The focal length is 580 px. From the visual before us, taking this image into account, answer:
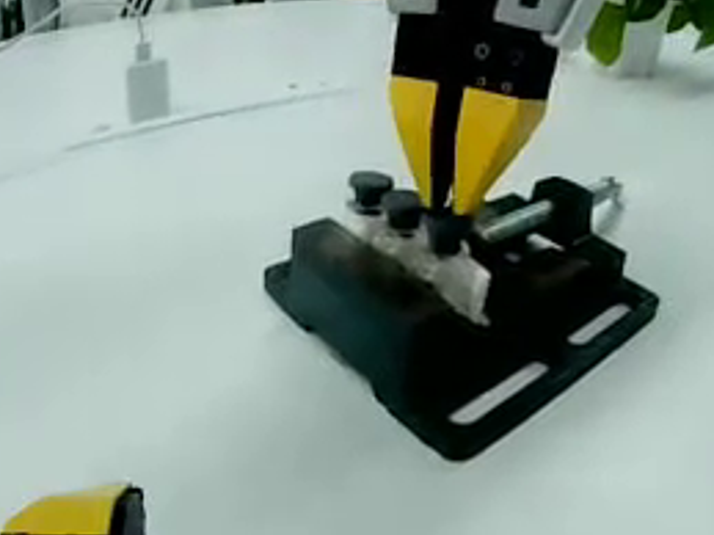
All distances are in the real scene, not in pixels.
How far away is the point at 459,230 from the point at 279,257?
0.128m

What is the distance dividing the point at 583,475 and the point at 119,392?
178mm

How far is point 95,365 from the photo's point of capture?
22.9cm

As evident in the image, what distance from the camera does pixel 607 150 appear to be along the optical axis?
46.1 cm

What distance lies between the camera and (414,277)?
0.211 meters

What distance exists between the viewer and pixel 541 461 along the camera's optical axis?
0.631 ft

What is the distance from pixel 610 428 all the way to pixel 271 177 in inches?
10.54

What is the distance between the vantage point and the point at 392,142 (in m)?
0.449

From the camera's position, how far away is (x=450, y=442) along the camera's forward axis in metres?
0.195

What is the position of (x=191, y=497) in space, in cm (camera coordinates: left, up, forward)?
(5.7, -7.6, 17.9)

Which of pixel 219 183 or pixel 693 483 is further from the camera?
pixel 219 183

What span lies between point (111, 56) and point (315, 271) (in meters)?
0.632

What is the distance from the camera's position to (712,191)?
403 millimetres

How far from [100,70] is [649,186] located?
611 mm

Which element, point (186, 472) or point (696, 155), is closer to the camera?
point (186, 472)

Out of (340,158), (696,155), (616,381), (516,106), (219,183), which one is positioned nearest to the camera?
(516,106)

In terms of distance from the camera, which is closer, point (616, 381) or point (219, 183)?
point (616, 381)

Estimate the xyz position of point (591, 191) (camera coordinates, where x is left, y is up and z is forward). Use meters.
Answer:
(-0.127, 0.042, 0.299)

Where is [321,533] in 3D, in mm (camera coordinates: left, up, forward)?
(14, -83, 170)

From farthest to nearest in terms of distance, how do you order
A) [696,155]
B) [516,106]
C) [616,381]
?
1. [696,155]
2. [616,381]
3. [516,106]

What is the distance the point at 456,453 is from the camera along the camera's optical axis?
0.193 m

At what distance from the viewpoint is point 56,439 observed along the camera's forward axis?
19.3cm

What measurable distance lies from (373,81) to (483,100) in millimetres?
451
